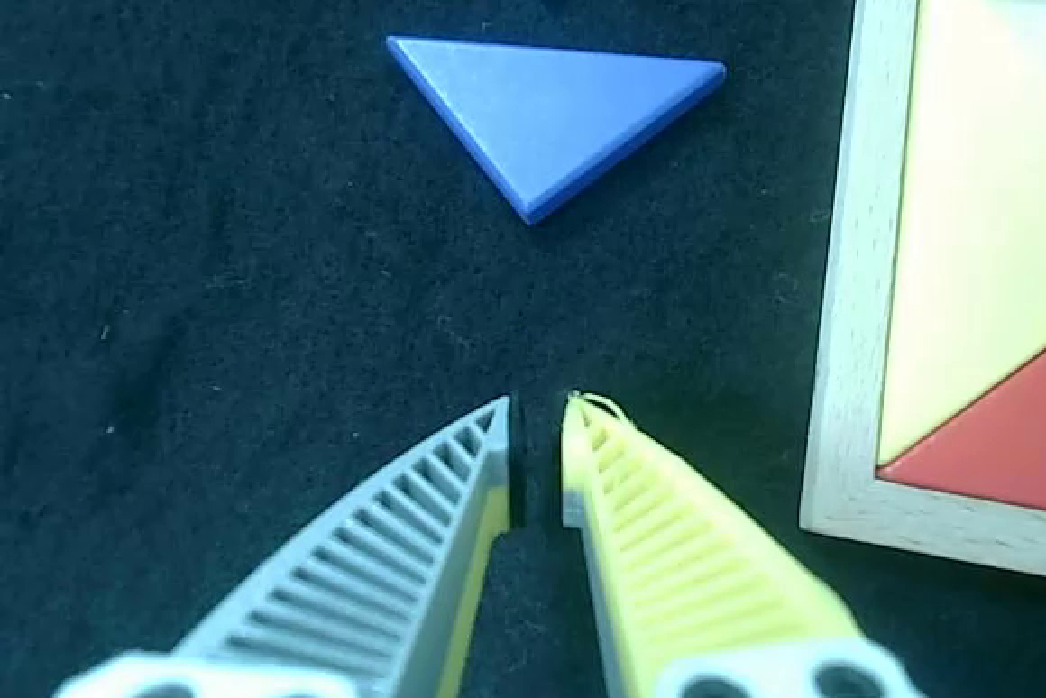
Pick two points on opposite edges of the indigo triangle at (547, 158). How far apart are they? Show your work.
True size ≈ 3.2 cm
Opposite edges: (543, 218), (557, 49)
Apparent size = √((557 - 543)² + (218 - 49)²) = 170 px
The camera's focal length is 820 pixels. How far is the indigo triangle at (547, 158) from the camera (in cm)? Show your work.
Depth = focal length · true size / apparent size = 820 · 3.2 / 170 = 15.4 cm
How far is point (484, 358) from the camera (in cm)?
15.1
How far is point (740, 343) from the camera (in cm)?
14.8
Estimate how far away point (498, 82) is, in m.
0.154
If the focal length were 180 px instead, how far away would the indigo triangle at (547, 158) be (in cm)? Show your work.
Depth = focal length · true size / apparent size = 180 · 3.2 / 170 = 3.4 cm
